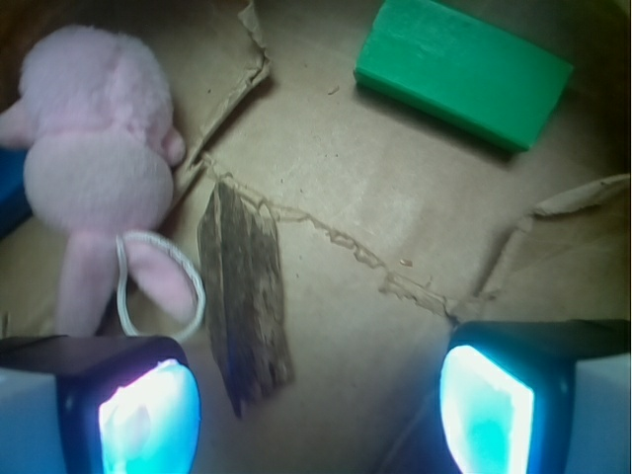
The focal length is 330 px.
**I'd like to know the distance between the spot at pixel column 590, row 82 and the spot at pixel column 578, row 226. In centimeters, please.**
roughly 5 centimeters

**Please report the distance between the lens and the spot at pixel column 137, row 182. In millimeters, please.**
roughly 88 millimeters

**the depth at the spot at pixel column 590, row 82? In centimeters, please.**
roughly 10 centimeters

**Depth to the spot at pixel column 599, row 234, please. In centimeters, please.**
roughly 10 centimeters

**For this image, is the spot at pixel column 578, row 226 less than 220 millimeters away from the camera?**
yes

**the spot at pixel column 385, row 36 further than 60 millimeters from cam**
yes

